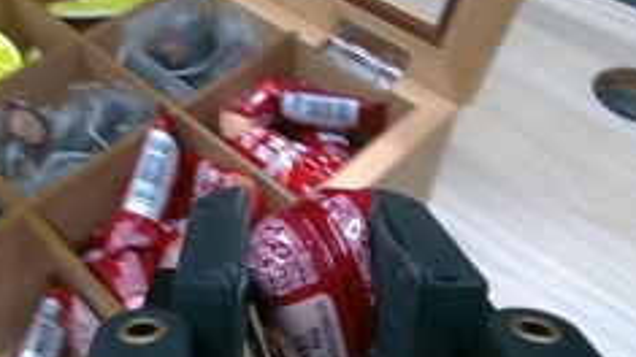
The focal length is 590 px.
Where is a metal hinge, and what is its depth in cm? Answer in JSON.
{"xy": [358, 50], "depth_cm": 25.6}
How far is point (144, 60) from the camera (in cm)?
26.3
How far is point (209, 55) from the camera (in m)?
0.277
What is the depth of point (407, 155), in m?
0.223
